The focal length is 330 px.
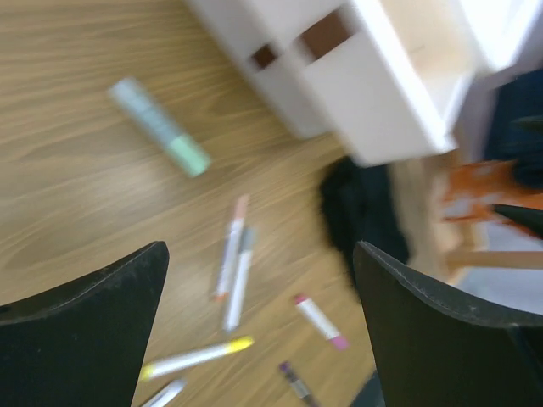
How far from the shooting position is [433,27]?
296 mm

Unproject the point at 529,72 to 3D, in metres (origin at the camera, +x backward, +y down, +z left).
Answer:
(-0.524, -0.215, -0.408)

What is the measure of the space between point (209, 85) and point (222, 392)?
1.156 feet

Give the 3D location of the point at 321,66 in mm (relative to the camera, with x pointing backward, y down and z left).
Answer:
(-259, -110, -38)

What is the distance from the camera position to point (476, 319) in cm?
6.5

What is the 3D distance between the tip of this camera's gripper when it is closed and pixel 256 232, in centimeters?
26.8

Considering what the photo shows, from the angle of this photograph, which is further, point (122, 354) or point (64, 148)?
point (64, 148)

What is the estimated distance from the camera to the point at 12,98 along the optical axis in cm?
27.0

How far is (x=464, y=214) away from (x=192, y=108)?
0.453m

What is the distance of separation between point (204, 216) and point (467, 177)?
0.476 meters

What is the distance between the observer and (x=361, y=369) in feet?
1.724

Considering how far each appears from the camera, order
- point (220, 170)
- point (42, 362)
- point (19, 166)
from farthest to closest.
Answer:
point (220, 170)
point (19, 166)
point (42, 362)

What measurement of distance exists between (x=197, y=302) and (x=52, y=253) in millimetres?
146

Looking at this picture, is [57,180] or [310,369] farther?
[310,369]

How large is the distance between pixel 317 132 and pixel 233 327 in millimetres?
279

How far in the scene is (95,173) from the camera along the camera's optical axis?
1.002 ft

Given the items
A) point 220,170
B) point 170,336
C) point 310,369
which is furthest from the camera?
point 310,369

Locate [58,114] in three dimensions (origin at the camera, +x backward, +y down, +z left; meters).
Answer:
(-0.291, -0.082, 0.190)

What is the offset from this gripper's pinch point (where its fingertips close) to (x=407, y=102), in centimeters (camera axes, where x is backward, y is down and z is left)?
(-9.4, -9.6, -10.5)

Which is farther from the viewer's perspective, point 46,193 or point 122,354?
point 46,193

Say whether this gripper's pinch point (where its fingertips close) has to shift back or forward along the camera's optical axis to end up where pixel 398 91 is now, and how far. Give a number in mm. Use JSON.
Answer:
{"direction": "forward", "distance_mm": 92}

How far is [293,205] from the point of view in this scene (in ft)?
1.512

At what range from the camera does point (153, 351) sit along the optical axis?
0.324 m

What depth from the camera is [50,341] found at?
0.072 metres

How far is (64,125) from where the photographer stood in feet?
0.959

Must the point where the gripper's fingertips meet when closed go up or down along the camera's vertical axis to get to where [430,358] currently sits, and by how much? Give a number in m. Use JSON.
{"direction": "down", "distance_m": 0.017}

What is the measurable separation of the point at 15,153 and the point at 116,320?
246 millimetres
